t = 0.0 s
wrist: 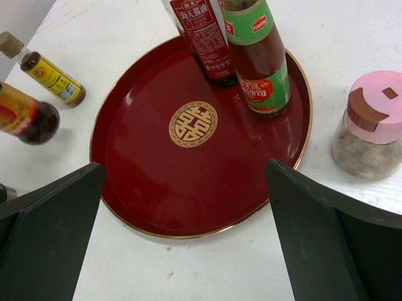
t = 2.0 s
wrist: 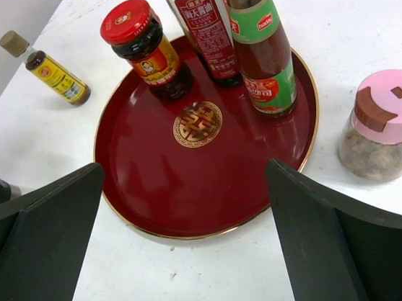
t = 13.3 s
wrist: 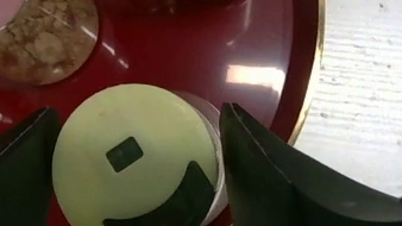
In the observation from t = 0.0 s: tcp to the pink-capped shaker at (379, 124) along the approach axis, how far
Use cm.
4.9
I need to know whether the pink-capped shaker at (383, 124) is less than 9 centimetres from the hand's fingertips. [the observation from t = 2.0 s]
No.
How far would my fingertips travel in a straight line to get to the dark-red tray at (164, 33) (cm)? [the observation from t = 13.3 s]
10.1
